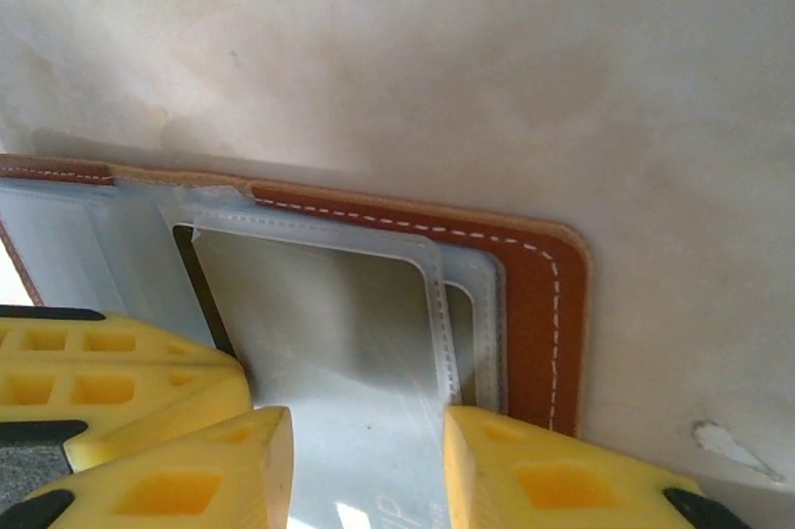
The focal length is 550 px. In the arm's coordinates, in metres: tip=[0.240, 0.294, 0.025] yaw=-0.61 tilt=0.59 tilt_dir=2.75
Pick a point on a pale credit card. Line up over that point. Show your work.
Pale credit card: at (337, 345)
Spot straight below the gripper: (389, 406)
Error right in the picture ≈ -0.010 m
Error up in the picture ≈ 0.010 m
Picture right, in the arm's axes = (cos(yaw), sin(yaw)) = (cos(-0.61), sin(-0.61)) = (0.820, -0.573)
Picture up, in the arm's axes = (-sin(yaw), cos(yaw)) = (0.573, 0.820)
Move = error right · picture right + error up · picture up = -0.010 · (0.820, -0.573) + 0.010 · (0.573, 0.820) = (-0.002, 0.014) m
Target = tip + move = (0.240, 0.294) + (-0.002, 0.014) = (0.238, 0.308) m
Distance to move = √((-0.002)² + 0.014²) = 0.014 m
Already lined up (within 0.02 m)? 0.014 < 0.02, so yes
